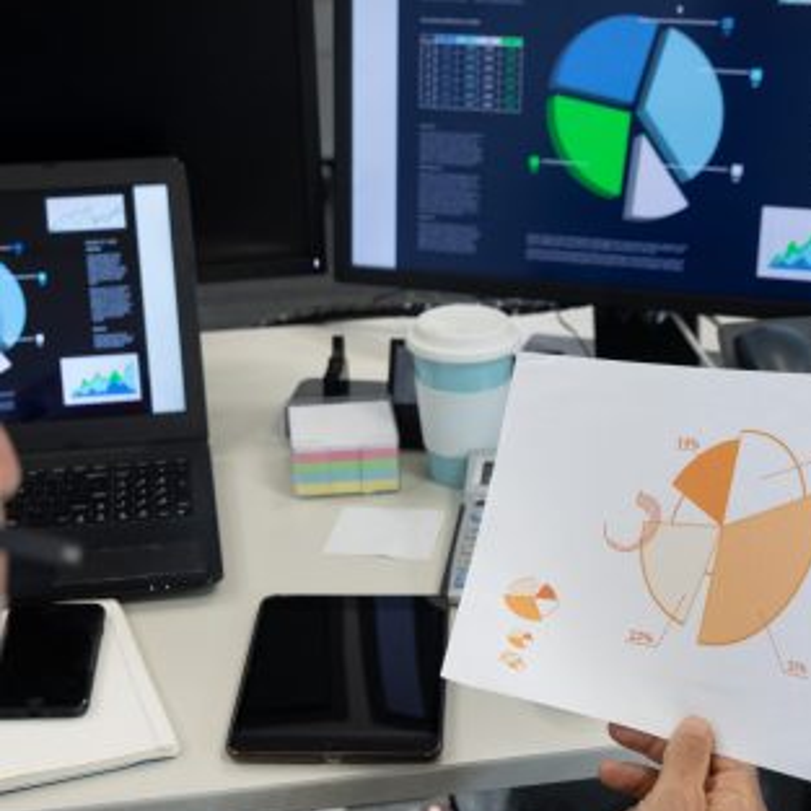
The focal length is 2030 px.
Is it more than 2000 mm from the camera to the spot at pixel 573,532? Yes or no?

no

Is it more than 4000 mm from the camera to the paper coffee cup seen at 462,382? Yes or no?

no

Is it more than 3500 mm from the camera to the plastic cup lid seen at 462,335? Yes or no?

no

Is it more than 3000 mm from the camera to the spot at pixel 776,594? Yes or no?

no

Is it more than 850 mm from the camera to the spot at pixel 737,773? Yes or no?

yes

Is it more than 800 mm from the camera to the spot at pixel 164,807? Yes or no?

yes

